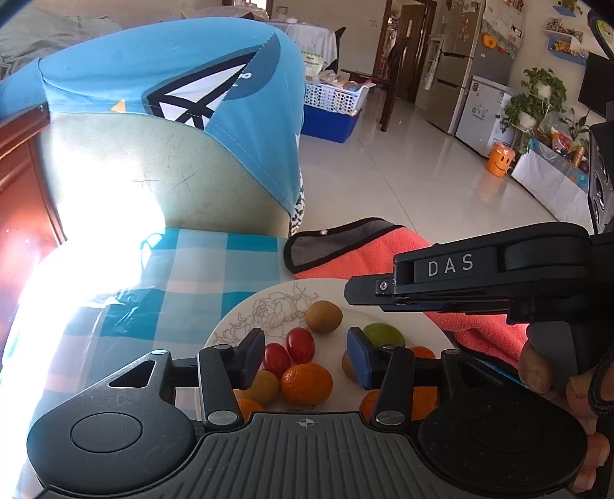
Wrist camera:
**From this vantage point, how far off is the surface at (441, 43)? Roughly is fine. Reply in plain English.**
Seen from the camera, the surface at (441, 43) lies at a depth of 92 in.

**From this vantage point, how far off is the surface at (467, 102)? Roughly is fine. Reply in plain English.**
Seen from the camera, the surface at (467, 102) lies at a depth of 87 in.

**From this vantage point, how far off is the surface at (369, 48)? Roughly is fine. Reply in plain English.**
Seen from the camera, the surface at (369, 48) lies at a depth of 135 in.

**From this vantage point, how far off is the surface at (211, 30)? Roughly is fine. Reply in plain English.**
Seen from the camera, the surface at (211, 30) lies at a depth of 7 in.

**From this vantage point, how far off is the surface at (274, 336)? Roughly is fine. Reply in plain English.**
Seen from the camera, the surface at (274, 336) lies at a depth of 9 in.

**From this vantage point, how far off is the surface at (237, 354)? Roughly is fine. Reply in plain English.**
Seen from the camera, the surface at (237, 354) lies at a depth of 4 in.

